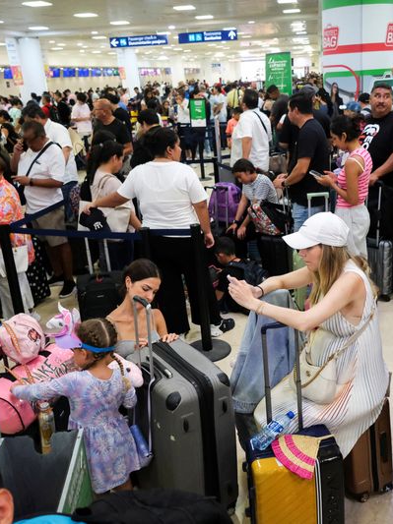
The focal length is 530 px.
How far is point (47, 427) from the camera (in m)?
2.701
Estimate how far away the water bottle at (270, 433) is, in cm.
247.3
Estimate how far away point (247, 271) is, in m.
4.941
